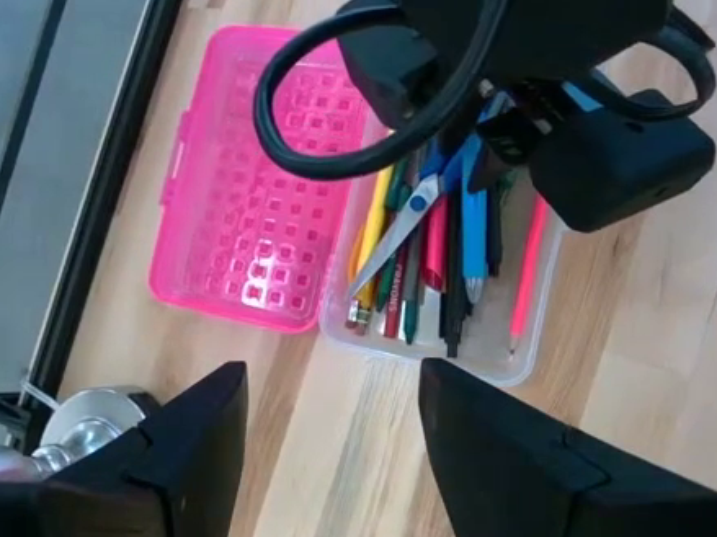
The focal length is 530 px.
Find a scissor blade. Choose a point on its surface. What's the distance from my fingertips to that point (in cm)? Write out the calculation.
Where the fingertips would meet: pixel (337, 387), depth ≈ 11.0 cm
Scissor blade: pixel (412, 213), depth ≈ 34.3 cm
Ahead = object depth - fingertip depth = 34.3 - 11.0 = 23.3 cm
Right of the fingertips ≈ 7.0 cm
Down from the fingertips ≈ -7.2 cm
Distance = √(ahead² + right² + down²) = √(23.3² + 7.0² + (-7.2)²) = 25.4 cm
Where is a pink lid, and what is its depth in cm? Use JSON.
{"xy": [253, 217], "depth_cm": 41.4}
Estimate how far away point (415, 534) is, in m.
0.339
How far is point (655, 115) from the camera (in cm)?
19.9
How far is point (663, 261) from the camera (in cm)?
30.2
